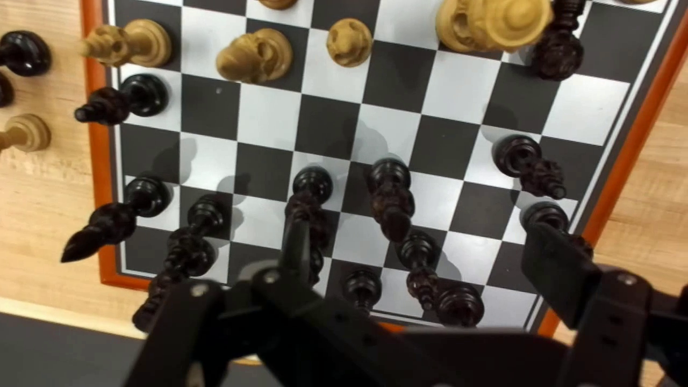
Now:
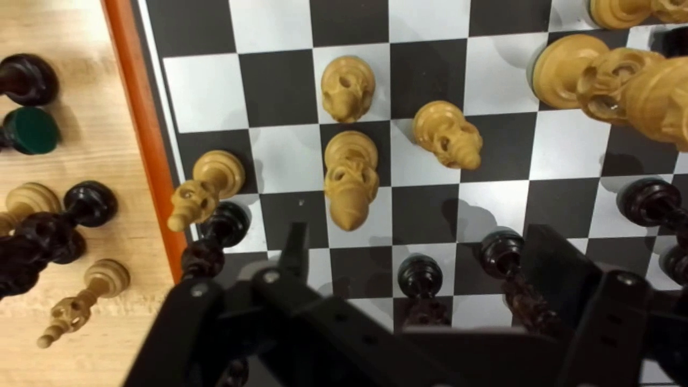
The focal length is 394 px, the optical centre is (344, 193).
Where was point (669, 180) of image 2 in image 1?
[537, 140]
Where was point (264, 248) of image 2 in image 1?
[178, 129]
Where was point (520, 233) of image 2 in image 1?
[406, 163]
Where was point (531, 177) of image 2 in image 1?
[423, 112]
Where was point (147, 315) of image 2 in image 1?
[61, 180]
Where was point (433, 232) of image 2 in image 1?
[331, 146]
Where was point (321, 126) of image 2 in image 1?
[248, 20]
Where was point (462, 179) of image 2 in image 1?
[364, 100]
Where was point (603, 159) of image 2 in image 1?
[486, 108]
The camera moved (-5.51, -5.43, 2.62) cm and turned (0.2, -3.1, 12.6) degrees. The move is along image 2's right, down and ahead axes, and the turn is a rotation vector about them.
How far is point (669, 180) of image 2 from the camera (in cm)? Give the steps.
In image 1: (537, 140)
Lens distortion: small
Corrected for the turn = (537, 140) rotated by (-0.2, 3.1, -12.6) degrees = (547, 96)
Shift in x = 547 - 669 = -122 px
Pixels from centre = 547 - 344 = 203 px
Depth = (focal length * move right - pixels from centre * move ahead) / shift = (394 * (-5.51) - 203 * 2.62) / (-122) = (-2170.94 - 531.86) / (-122) = -2702.8 / (-122) = 22.2 cm
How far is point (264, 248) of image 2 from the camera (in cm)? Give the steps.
In image 1: (178, 129)
Lens distortion: small
Corrected for the turn = (178, 129) rotated by (-0.2, 3.1, -12.6) degrees = (193, 166)
Shift in y = 166 - 248 = -82 px
Pixels from centre = 166 - 193 = -27 px
Depth = (focal length * move down - pixels from centre * move ahead) / shift = (394 * (-5.43) - (-27) * 2.62) / (-82) = (-2139.42 - (-70.74)) / (-82) = -2068.68 / (-82) = 25.2 cm
